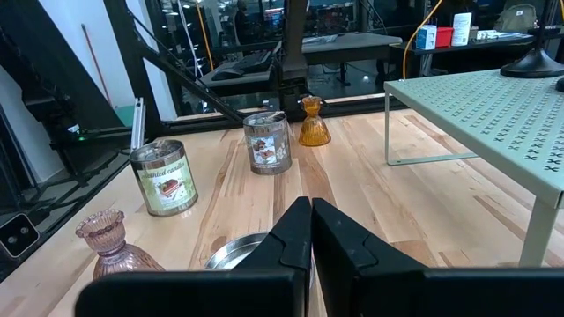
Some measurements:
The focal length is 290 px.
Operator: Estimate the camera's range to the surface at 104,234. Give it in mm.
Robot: 250 mm
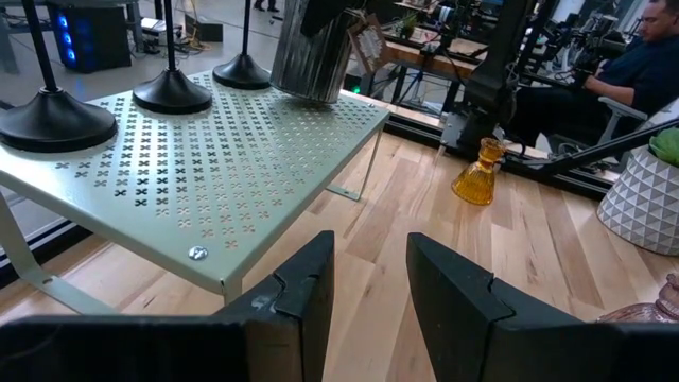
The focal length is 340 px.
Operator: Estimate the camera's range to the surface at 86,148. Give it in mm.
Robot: 242 mm
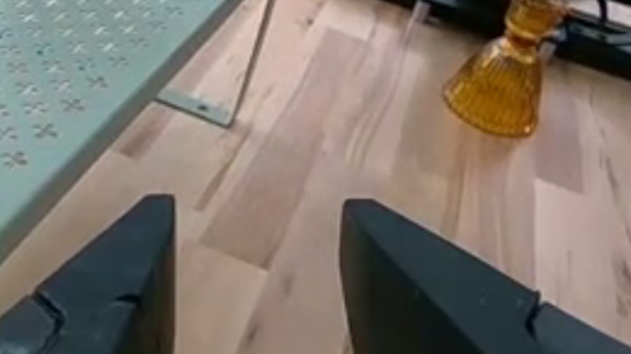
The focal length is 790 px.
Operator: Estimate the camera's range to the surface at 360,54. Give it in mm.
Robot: 619 mm
